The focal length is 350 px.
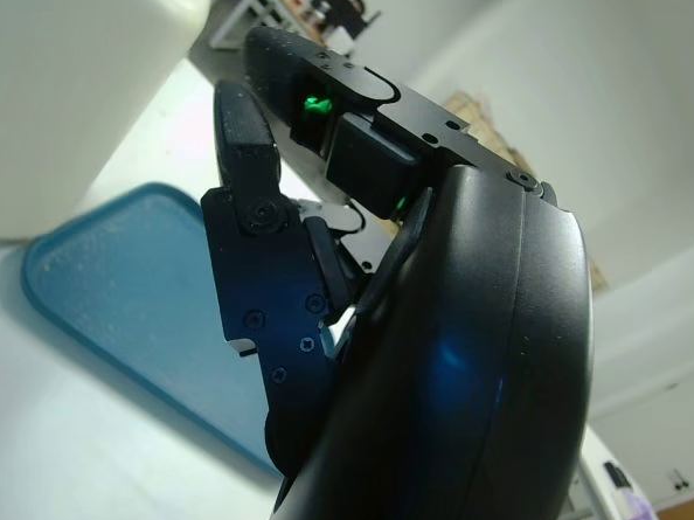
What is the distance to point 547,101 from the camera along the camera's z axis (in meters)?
3.179

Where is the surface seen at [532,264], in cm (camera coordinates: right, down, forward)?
(3.4, 0.1, 6.4)

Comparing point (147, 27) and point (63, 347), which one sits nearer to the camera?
point (147, 27)

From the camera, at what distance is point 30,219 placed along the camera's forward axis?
6.84 inches

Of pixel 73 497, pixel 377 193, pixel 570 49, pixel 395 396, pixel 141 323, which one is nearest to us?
pixel 395 396

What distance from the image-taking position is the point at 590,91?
9.928 ft

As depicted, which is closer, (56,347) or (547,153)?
(56,347)

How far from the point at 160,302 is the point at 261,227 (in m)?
0.211

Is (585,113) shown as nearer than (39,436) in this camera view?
No

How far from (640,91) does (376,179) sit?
13.120 feet

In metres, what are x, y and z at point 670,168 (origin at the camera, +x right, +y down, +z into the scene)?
(2.906, -0.820, 3.126)

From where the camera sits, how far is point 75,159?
0.525 feet

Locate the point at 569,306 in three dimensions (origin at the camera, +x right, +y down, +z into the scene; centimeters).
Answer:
(3.9, 0.8, 6.2)

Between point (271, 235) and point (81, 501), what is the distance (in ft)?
0.603

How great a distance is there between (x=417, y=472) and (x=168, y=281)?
0.263 m

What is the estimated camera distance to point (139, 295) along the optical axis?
241 mm

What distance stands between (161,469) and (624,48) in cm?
399.8

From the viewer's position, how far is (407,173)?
0.287ft

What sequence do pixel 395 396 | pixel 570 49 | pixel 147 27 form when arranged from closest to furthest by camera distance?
pixel 395 396 < pixel 147 27 < pixel 570 49

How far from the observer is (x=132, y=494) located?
183mm

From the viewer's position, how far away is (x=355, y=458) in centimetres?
5.6

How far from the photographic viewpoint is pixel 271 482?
0.815ft

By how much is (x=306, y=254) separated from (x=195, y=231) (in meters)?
0.273
